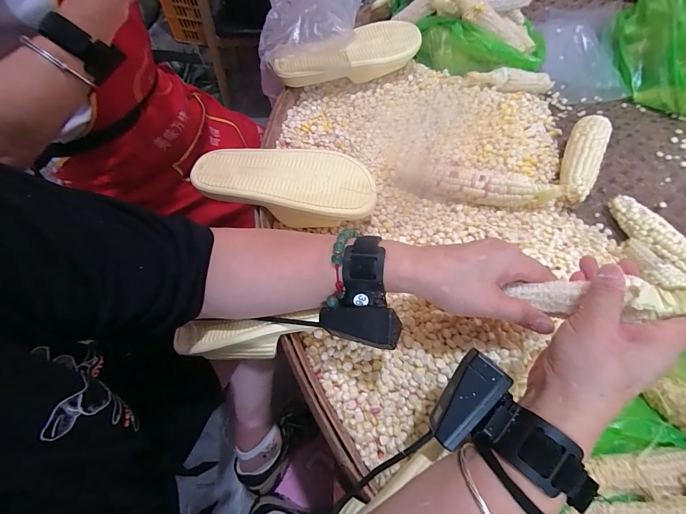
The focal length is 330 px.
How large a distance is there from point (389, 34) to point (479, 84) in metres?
0.183

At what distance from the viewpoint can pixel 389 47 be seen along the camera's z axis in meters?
0.549

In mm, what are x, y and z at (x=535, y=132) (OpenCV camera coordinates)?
(323, -208, 549)

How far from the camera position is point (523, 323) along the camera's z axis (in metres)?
0.276

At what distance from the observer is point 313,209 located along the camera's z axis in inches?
16.21

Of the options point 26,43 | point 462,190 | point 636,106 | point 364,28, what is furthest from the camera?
point 636,106

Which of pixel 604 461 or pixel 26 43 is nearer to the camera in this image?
pixel 604 461

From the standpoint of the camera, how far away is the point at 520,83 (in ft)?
2.012

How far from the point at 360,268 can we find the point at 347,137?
0.327 meters

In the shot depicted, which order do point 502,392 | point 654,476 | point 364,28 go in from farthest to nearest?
point 364,28
point 654,476
point 502,392

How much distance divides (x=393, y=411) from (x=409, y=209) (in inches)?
10.55

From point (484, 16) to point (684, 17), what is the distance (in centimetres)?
38.9

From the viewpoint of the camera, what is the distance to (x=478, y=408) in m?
0.233

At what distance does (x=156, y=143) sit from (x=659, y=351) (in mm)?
667

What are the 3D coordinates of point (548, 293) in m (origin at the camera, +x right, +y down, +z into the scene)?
(0.171, 0.030, 0.273)

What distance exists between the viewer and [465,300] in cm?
26.6

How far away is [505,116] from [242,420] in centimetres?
69.9

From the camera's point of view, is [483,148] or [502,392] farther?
[483,148]

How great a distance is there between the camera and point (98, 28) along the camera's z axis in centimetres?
33.3

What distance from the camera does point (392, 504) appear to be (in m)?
0.236

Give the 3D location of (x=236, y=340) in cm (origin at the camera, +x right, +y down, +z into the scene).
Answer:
(-11.1, 8.8, 34.2)

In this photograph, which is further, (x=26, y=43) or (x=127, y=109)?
(x=127, y=109)

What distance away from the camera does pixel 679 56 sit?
630 millimetres
